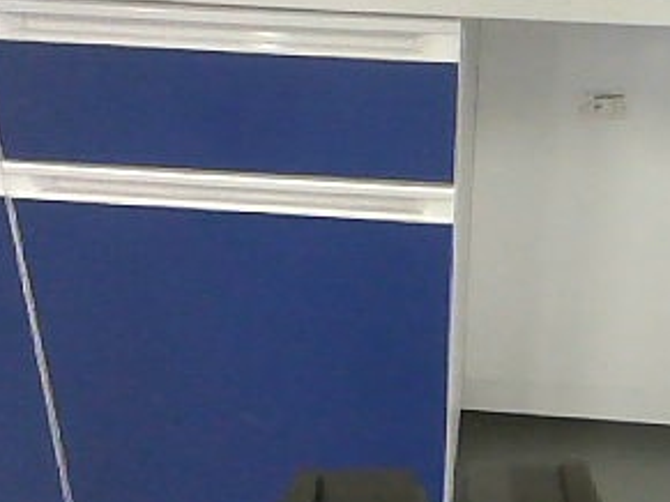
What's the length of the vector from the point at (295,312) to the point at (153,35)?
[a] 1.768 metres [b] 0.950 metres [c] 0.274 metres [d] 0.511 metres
[c]
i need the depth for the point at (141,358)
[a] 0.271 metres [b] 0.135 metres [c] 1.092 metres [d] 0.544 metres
[c]
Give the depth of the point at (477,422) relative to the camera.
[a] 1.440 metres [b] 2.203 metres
[a]
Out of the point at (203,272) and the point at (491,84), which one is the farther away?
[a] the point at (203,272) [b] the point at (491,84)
[b]
